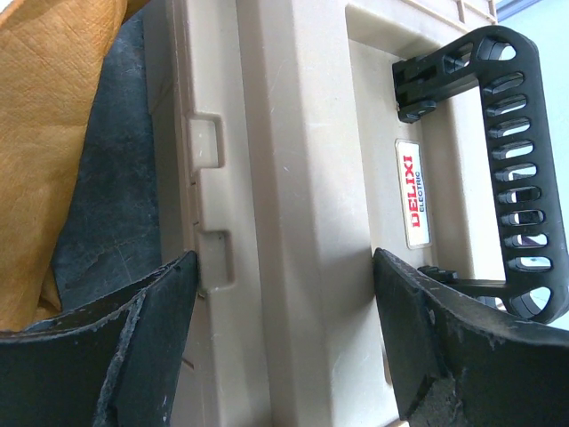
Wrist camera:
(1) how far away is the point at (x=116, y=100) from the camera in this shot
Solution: ~29.5 centimetres
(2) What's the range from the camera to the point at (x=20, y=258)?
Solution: ~14.9 centimetres
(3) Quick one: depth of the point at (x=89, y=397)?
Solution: ~6.7 centimetres
